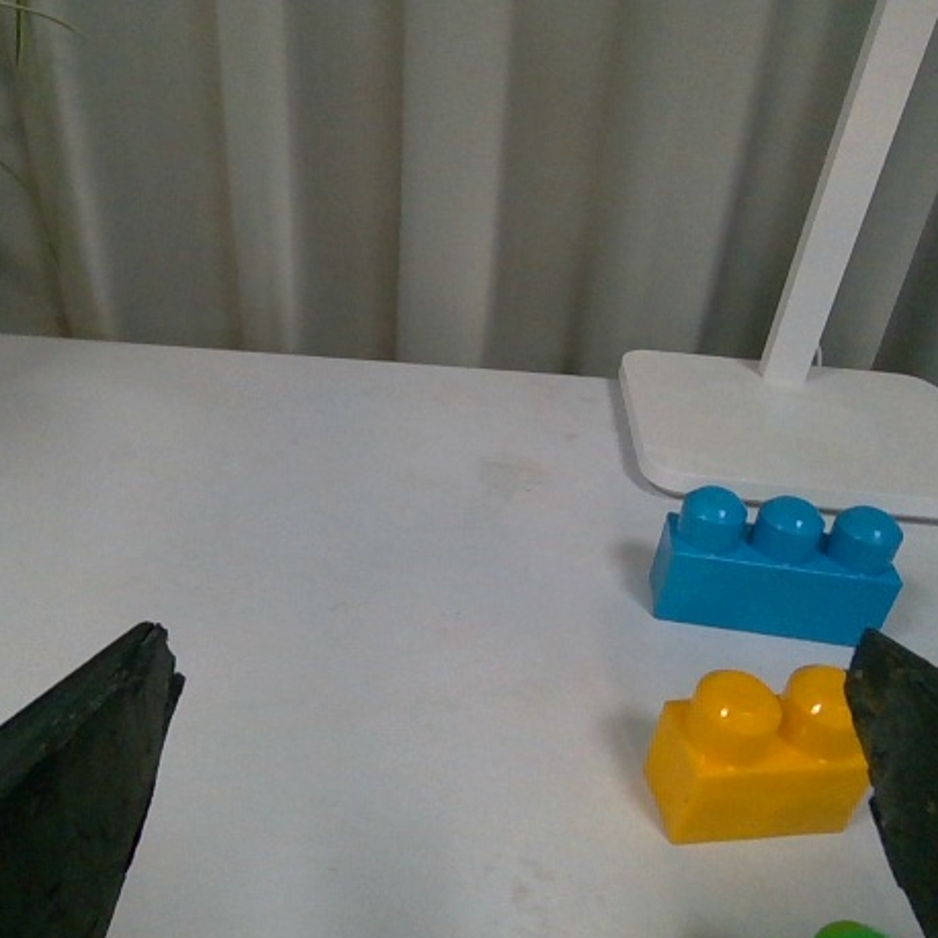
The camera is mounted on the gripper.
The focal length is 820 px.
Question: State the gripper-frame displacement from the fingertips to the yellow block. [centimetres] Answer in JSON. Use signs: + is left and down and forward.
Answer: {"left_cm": -9.1, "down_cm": 13.3, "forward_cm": 10.2}

